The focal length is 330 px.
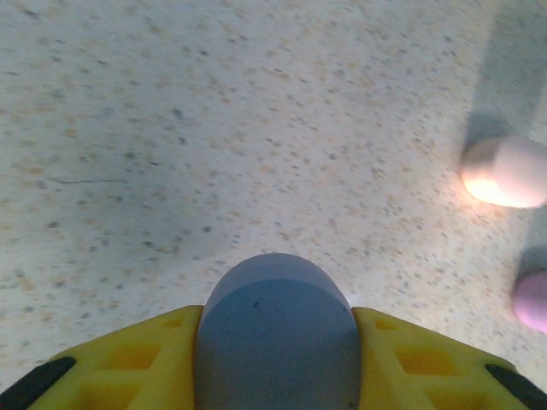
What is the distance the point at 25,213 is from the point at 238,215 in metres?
0.084

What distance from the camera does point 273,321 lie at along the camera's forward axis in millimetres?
74

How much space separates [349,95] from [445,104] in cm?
7.1

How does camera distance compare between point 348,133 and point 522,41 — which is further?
point 522,41

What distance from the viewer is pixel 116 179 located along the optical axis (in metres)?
0.135

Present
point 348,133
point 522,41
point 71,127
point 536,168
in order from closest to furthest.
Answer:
point 71,127
point 348,133
point 536,168
point 522,41

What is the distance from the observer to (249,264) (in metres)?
0.086

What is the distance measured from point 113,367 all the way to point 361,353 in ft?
0.174

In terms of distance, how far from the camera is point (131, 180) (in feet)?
0.451

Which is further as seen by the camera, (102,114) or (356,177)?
(356,177)

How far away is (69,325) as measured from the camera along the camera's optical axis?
13.1cm

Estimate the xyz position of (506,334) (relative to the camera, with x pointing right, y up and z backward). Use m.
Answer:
(0.167, -0.093, -0.235)

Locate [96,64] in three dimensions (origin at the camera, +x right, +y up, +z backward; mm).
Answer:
(-70, 56, -131)

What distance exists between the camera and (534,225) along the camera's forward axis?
242 mm

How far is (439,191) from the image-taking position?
204 mm

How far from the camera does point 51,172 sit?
0.416 feet

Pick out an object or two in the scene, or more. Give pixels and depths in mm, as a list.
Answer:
- rounded grey-lilac charging case (276, 329): 74 mm

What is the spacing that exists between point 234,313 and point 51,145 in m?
0.104
